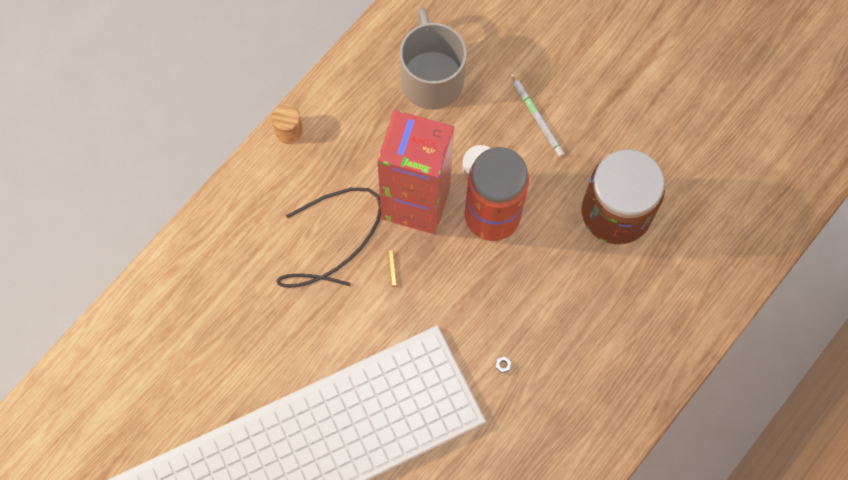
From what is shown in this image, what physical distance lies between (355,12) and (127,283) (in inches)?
39.93

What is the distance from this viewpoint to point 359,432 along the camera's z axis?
1575mm

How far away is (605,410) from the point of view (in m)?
1.602

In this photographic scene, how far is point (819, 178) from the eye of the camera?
1.693 metres

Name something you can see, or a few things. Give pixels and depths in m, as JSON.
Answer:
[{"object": "mug", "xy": [432, 63], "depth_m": 1.732}]

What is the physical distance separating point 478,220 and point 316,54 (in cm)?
97.1

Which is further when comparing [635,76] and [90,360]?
[635,76]

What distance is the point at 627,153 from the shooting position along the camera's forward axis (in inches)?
62.34

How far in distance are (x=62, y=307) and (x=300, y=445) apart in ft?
2.992

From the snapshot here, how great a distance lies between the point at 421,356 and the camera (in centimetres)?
160.6

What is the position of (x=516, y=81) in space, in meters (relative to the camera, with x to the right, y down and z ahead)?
(0.117, -0.201, 1.721)

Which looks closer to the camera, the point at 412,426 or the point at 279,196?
the point at 412,426

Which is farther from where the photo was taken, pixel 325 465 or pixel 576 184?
pixel 576 184

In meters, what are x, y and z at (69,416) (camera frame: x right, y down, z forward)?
(-0.416, 0.207, 1.595)

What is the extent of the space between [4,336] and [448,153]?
112.7cm

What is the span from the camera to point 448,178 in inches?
63.59

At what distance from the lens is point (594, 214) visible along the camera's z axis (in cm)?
160.9

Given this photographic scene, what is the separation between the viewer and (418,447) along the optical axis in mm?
1573
